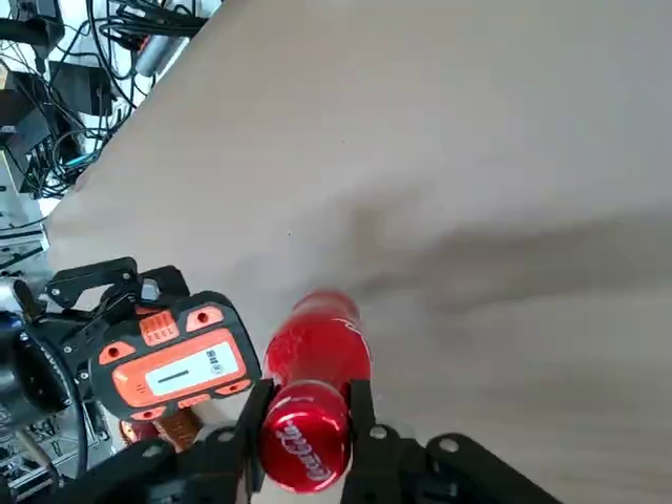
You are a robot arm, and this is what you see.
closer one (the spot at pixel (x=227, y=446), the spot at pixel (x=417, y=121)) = the spot at pixel (x=227, y=446)
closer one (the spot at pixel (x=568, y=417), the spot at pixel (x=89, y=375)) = the spot at pixel (x=89, y=375)
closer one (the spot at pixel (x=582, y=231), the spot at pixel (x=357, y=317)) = the spot at pixel (x=357, y=317)
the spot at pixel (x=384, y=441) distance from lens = 10.4 cm
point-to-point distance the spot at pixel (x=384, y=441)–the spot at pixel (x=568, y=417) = 31.4 cm
